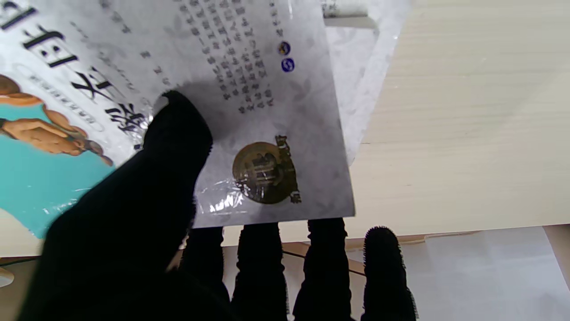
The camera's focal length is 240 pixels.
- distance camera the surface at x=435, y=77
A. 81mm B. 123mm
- B
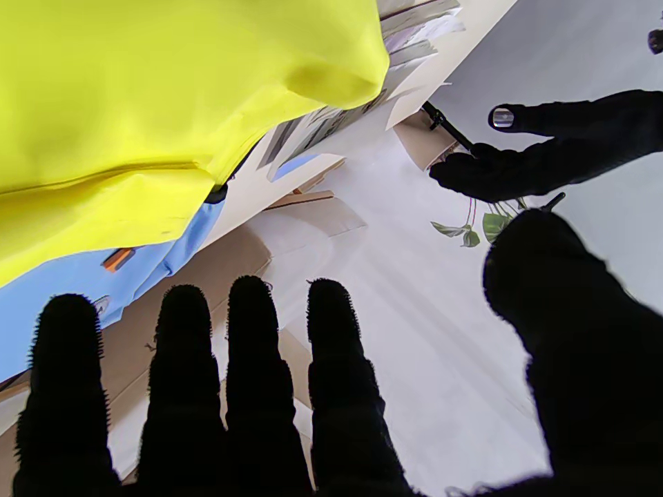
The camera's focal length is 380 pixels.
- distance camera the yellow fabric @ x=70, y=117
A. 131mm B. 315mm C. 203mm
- A
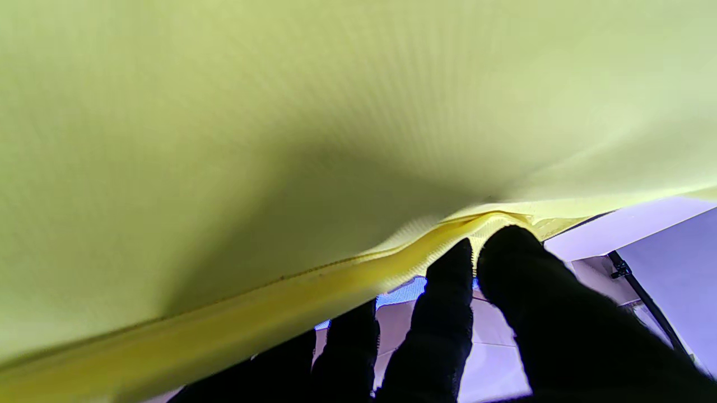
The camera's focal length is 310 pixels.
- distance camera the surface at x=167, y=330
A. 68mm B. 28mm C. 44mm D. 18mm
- A
